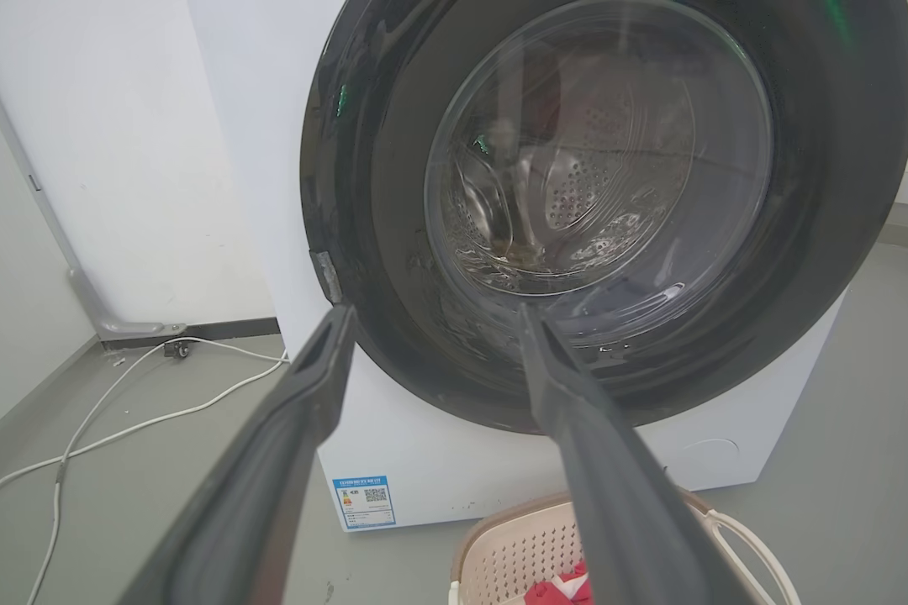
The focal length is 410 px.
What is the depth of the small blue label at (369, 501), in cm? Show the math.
Real size ≈ 7.1 cm
Edges: (339, 505), (390, 499)
Apparent size = √((390 - 339)² + (505 - 499)²) = 51 px
Distance = focal length · real size / apparent size = 410 · 7.1 / 51 = 57.1 cm
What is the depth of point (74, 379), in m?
1.010
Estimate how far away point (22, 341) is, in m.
0.864
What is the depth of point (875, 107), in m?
0.297
